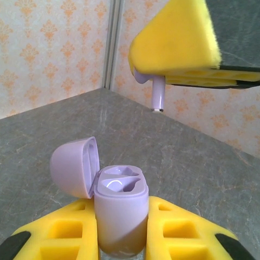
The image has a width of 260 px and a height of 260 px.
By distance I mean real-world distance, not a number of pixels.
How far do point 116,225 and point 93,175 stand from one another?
0.89 inches

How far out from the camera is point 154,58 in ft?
0.314

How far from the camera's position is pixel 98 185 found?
2.98 inches

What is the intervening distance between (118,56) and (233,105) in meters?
0.467

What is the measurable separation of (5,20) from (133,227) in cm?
62.4

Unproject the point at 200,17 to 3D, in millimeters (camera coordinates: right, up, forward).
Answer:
(27, 42, 81)

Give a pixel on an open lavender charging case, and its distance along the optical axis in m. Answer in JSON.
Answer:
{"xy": [120, 208], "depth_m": 0.069}

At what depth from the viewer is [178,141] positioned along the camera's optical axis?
2.102ft

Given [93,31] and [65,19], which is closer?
[65,19]

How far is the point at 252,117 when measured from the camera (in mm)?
659

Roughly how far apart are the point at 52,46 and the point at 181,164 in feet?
1.705

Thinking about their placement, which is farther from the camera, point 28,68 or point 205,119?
point 205,119

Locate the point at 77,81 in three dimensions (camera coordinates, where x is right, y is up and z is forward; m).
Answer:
(-0.200, 0.184, 0.798)

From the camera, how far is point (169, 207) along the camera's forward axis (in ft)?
0.256

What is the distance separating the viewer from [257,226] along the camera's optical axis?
1.396 ft

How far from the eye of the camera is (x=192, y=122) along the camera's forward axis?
777mm

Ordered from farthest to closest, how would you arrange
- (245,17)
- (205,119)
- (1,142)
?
(205,119) > (1,142) > (245,17)

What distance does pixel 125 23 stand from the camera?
31.23 inches
